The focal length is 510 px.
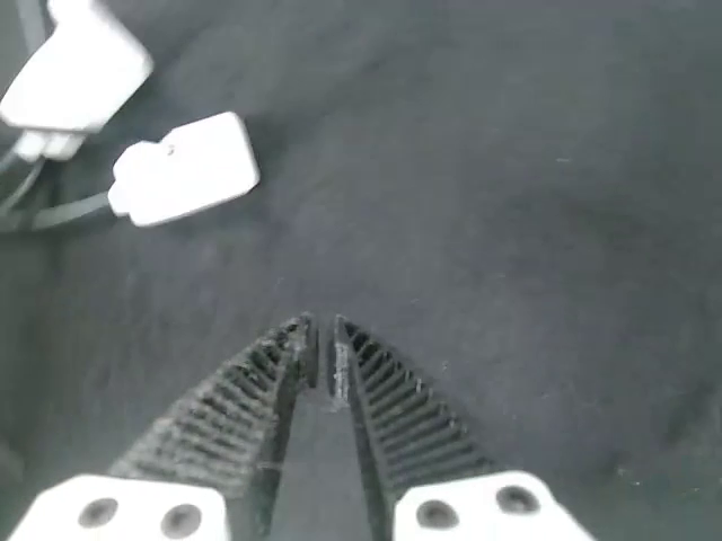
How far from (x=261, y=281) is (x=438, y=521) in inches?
6.67

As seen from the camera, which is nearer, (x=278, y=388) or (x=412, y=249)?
(x=278, y=388)

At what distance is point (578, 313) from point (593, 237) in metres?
0.04

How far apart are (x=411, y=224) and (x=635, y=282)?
0.11 meters

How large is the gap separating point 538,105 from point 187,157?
15.7 centimetres

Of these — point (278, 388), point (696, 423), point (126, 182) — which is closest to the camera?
point (278, 388)

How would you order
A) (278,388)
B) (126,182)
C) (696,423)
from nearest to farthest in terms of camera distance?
(278,388), (126,182), (696,423)

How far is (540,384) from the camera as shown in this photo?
24.5cm

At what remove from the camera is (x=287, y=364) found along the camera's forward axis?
0.11 m

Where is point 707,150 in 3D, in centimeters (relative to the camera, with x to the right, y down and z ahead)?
(16.3, -5.2, 23.7)

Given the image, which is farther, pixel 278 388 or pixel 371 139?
pixel 371 139

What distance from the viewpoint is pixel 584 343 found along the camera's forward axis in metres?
0.24

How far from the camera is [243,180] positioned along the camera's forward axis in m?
0.22

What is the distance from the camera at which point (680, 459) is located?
25.2cm

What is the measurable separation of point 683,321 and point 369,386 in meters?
0.21

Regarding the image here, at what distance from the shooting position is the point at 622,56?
230mm

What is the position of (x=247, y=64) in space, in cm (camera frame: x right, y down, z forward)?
(-4.6, -8.6, 22.2)

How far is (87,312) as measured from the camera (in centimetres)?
23.1

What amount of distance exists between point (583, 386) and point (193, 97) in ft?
0.73

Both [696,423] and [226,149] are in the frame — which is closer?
[226,149]

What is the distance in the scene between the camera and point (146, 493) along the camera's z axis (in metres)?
0.07

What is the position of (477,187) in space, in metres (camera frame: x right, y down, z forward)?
(0.056, -0.034, 0.233)

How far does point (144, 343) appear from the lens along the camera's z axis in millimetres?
233
